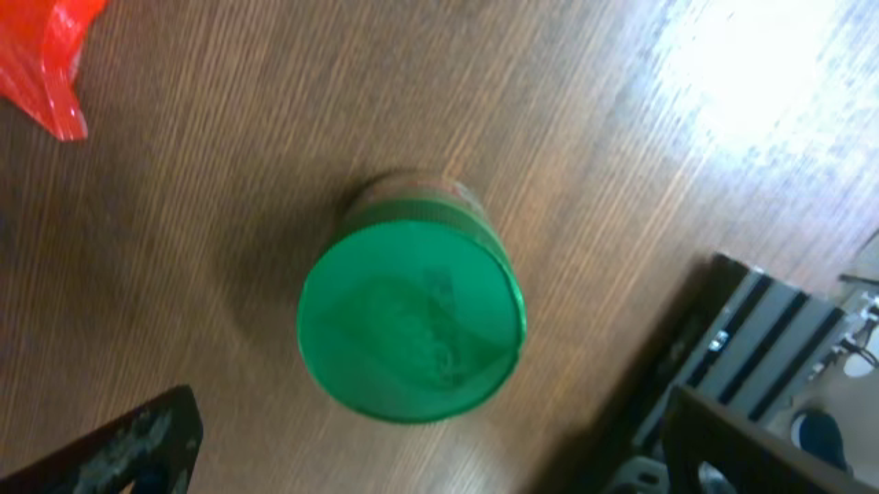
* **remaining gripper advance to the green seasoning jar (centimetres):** 3.3
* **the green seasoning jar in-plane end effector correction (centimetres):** 0.7 left, 0.0 up
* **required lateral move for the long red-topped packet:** left
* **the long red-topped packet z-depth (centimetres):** 15.5
